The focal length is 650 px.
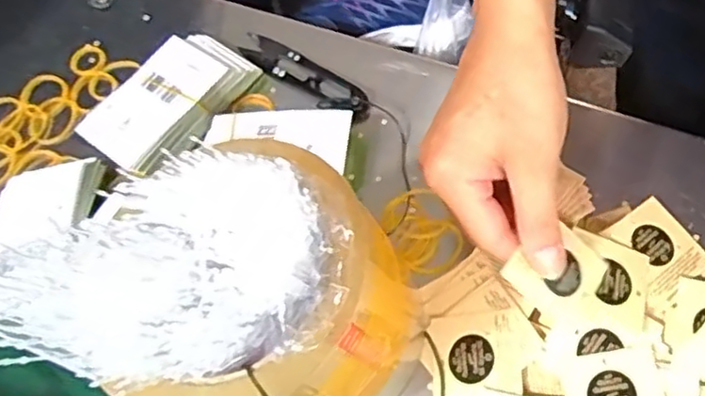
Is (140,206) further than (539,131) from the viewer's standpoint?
No

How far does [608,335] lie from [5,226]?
331 millimetres

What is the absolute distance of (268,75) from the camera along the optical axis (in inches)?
16.96

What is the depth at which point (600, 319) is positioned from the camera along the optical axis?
0.306m

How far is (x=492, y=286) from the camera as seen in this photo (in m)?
0.331

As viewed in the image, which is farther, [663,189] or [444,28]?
[444,28]

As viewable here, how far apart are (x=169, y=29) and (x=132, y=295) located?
0.998 feet

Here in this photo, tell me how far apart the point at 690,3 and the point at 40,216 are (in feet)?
1.502

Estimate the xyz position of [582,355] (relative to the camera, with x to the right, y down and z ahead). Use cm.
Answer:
(11.1, 7.6, 30.4)

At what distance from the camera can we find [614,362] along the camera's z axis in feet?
0.972

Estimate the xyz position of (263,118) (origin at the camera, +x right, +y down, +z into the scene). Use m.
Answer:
(-0.048, -0.047, 0.396)

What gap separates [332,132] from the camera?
1.249 feet

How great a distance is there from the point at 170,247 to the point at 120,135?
193 millimetres

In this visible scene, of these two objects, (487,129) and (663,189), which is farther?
(663,189)

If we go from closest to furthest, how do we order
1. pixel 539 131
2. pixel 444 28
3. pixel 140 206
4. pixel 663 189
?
pixel 140 206
pixel 539 131
pixel 663 189
pixel 444 28

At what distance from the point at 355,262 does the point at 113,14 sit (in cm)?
33.9

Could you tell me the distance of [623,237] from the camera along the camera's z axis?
0.318 meters

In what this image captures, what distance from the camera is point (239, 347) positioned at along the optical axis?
0.770 feet

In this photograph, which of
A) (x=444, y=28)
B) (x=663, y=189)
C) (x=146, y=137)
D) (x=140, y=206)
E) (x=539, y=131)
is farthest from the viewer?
(x=444, y=28)

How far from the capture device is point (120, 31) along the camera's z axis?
19.29 inches

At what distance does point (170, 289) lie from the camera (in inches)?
9.22

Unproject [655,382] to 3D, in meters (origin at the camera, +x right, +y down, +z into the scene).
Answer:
(0.141, 0.087, 0.289)

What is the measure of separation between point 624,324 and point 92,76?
37.1 centimetres
